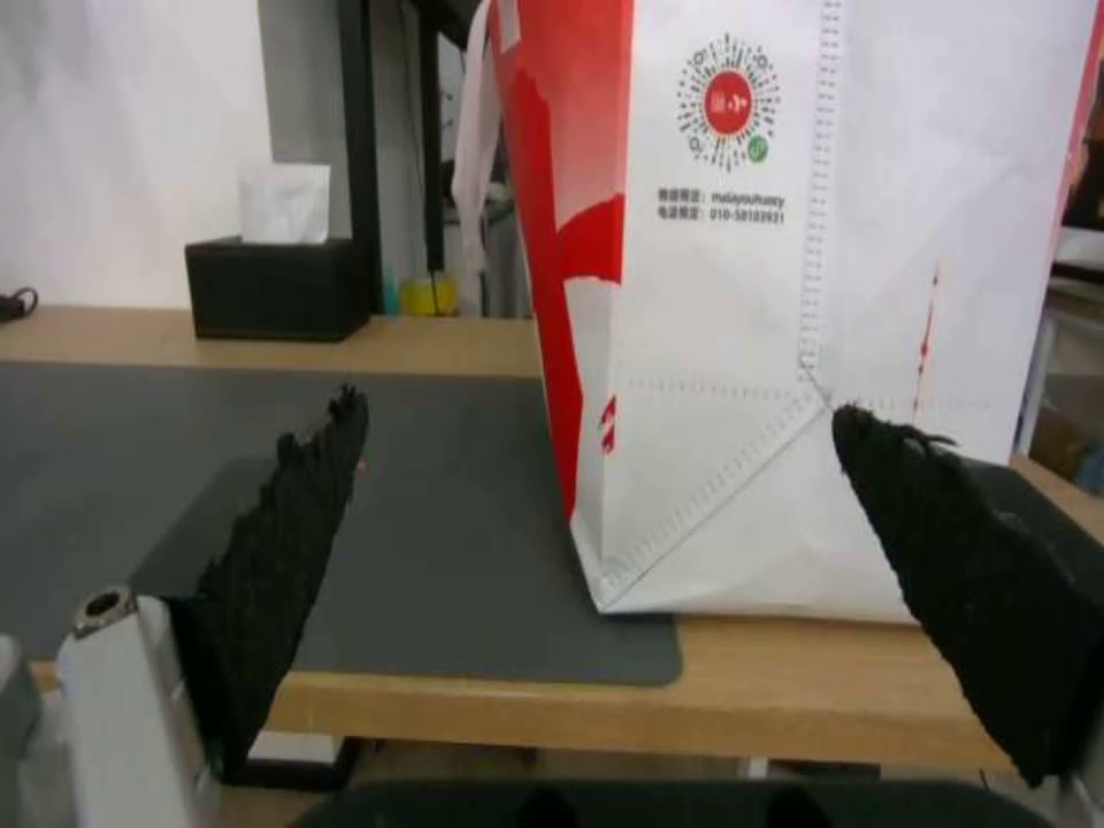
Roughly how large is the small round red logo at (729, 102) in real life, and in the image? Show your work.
Real size ≈ 2.1 cm
Opposite edges: (704, 109), (752, 97)
Size in pixels = √((752 − 704)² + (109 − 97)²) = 49 px
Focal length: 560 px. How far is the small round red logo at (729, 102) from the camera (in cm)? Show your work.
Distance from the camera = focal length × real size ÷ size in pixels = 560 × 2.1 ÷ 49 = 24.0 cm
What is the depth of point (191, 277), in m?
0.720
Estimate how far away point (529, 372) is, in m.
0.667
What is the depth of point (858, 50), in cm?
24.2
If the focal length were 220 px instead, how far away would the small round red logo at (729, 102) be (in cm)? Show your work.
Distance from the camera = focal length × real size ÷ size in pixels = 220 × 2.1 ÷ 49 = 9.4 cm
